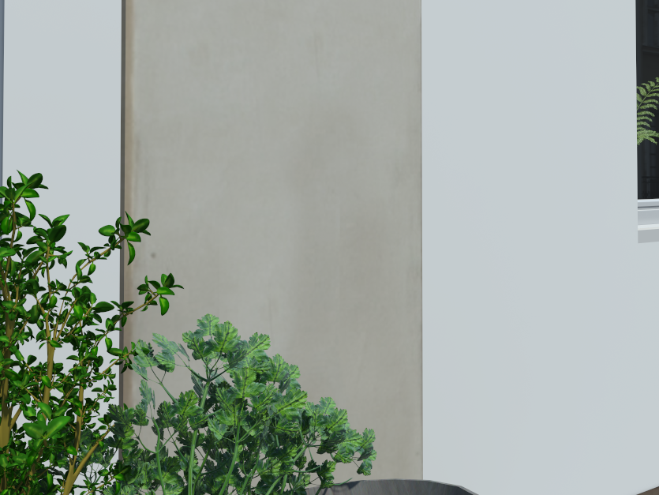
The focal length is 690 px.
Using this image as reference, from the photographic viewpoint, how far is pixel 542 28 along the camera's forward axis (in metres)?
1.79

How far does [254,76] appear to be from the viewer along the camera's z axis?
4.28 feet

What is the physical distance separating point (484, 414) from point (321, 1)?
1086 mm

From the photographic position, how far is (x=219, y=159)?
1.29m

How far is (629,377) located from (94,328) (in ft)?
5.00

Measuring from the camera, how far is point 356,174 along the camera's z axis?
144 cm

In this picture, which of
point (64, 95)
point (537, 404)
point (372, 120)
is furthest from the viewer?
point (537, 404)

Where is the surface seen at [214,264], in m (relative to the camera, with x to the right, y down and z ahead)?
(-0.21, 0.03, 1.31)

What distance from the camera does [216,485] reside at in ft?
1.32

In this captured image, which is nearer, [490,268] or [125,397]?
[125,397]

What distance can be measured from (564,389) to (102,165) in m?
1.35

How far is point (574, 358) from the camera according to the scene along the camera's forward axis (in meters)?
1.95

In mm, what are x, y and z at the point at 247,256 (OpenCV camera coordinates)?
(-156, 15, 1339)

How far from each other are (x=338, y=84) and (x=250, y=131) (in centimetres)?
22

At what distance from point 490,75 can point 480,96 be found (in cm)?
7

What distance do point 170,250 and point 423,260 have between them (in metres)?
0.64

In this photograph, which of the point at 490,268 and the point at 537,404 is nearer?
the point at 490,268

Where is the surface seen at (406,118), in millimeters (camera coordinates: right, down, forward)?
(167, -281, 1488)

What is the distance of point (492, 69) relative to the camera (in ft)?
5.62

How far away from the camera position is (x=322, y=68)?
1.38m

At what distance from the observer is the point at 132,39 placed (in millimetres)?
1188

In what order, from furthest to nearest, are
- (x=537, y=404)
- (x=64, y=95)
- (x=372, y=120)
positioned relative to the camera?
(x=537, y=404) > (x=372, y=120) > (x=64, y=95)

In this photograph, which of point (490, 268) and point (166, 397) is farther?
point (490, 268)
